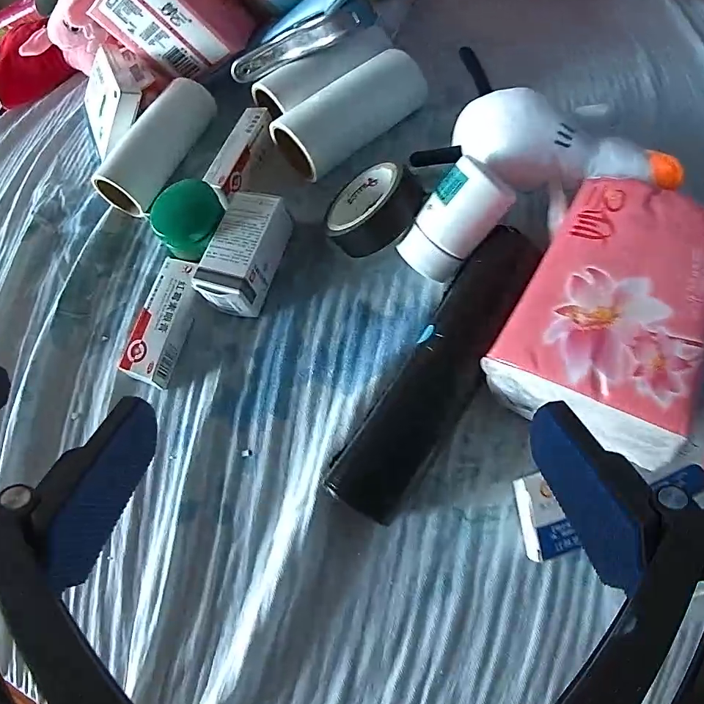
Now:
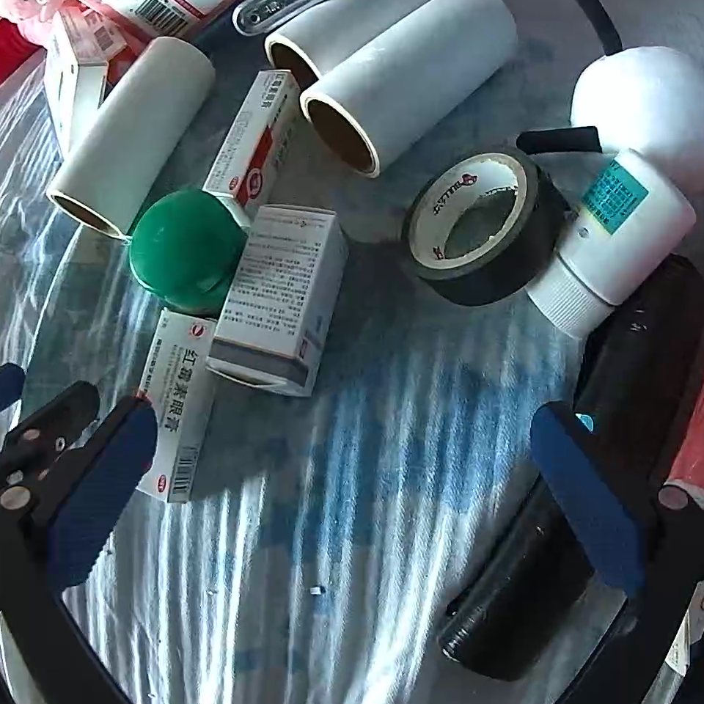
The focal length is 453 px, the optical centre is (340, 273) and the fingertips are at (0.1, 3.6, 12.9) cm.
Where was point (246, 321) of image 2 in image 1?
[219, 257]
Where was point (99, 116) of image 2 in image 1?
[131, 130]
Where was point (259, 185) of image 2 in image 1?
[238, 183]
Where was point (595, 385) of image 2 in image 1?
[442, 309]
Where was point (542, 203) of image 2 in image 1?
[404, 191]
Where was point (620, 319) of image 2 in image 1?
[466, 268]
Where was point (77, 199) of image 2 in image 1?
[115, 182]
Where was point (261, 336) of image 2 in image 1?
[226, 266]
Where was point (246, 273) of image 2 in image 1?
[222, 231]
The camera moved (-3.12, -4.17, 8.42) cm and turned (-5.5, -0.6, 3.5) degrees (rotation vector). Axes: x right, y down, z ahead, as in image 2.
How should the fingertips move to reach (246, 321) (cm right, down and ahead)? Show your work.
Same point in image 1: (219, 257)
Lens distortion: small
Corrected for the turn = (219, 257) rotated by (5.5, 0.6, -3.5) degrees = (221, 221)
Parallax in y = 221 − 321 = -100 px
Pixels from centre = 221 − 273 = -52 px
Depth = (focal length × move down − pixels from centre × move ahead) / parallax = (453 × (-4.17) − (-52) × 8.42) / (-100) = (-1889.01 − (-437.84)) / (-100) = -1451.17 / (-100) = 14.5 cm
Right of the camera = (x − centre x) × depth / focal length = (246 − 340) × 14.5 / 453 = -3.0 cm
Down from the camera = (y − centre y) × depth / focal length = (321 − 273) × 14.5 / 453 = 1.5 cm
From the fingertips = (right, down, depth) − fingertips = (-3.0, 1.5, 14.5) − (0.1, 3.6, 12.9) = (-3.1, -2.1, 1.6) cm
Between the fingers? no
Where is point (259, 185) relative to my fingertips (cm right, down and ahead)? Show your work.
Same point in image 1: (238, 183)
Lens distortion: too large to triangulate
Depth ≈ 18.5 cm
Right of the camera = (x − centre x) × depth / focal length = (259 − 340) × 18.5 / 453 = -3.3 cm
Down from the camera = (y − centre y) × depth / focal length = (185 − 273) × 18.5 / 453 = -3.6 cm
From the fingertips = (right, down, depth) − fingertips = (-3.3, -3.6, 18.5) − (0.1, 3.6, 12.9) = (-3.4, -7.2, 5.6) cm
Between the fingers? no
